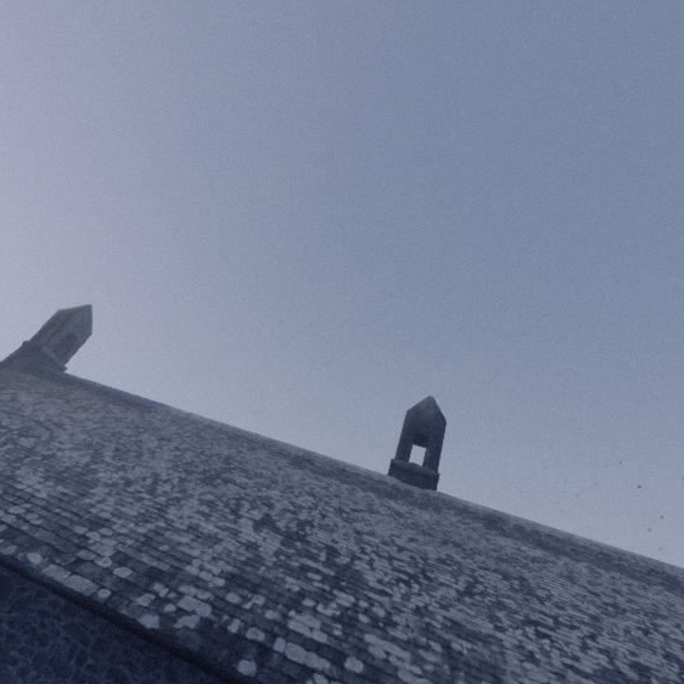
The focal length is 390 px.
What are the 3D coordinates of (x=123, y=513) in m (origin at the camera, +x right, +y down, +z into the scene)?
(-5.64, 4.46, 9.76)

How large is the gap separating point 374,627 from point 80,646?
558 centimetres

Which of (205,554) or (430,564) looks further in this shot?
(430,564)

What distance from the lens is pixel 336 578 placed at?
919 centimetres

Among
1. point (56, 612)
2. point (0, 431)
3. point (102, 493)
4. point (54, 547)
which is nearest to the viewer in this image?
point (56, 612)

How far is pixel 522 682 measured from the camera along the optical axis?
7614 mm

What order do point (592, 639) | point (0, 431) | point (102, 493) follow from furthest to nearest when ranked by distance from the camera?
point (0, 431) > point (102, 493) > point (592, 639)

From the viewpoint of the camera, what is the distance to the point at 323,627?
775 cm

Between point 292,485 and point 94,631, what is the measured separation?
6773 millimetres

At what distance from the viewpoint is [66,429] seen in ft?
43.7

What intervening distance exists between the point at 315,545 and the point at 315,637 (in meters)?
2.74

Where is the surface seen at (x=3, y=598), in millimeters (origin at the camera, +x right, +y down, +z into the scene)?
(-6755, 5145, 7428)

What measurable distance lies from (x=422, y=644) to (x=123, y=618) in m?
5.84

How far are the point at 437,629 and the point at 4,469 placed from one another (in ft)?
39.3

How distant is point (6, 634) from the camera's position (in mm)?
7067

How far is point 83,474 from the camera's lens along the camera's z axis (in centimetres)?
1100

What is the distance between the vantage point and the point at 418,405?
16.9 m

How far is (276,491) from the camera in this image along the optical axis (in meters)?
12.5

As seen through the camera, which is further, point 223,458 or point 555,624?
point 223,458

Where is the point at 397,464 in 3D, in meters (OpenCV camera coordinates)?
(2.11, 4.86, 15.23)

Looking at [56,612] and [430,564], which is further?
[430,564]

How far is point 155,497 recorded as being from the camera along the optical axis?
419 inches

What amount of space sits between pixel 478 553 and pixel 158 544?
893 cm
